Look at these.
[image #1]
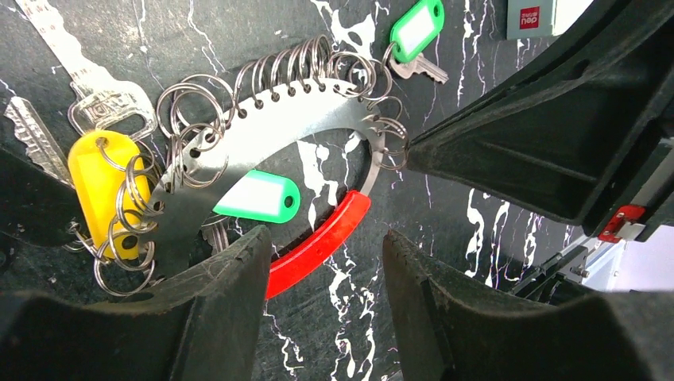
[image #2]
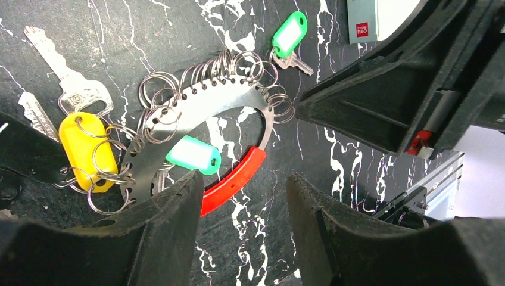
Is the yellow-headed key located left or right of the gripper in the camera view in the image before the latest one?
Left

